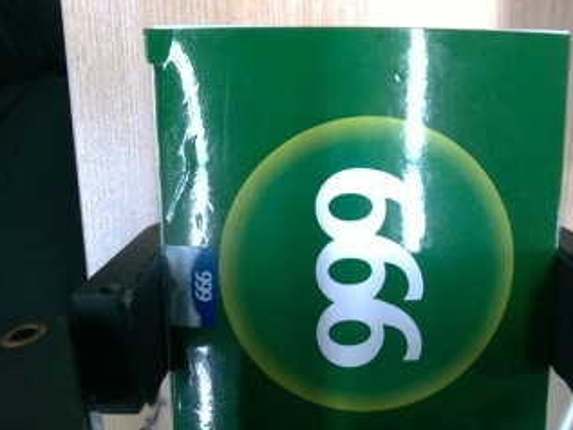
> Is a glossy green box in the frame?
yes
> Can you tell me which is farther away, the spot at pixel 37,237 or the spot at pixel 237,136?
spot at pixel 37,237
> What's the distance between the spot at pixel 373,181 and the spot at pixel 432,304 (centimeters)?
2.7
